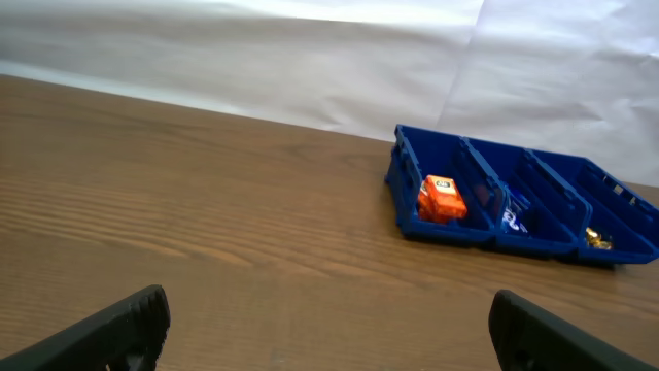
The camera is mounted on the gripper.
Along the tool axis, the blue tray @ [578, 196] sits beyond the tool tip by two hundred eighty-one millimetres.
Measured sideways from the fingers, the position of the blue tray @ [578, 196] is two hundred seventy-five millimetres to the right.
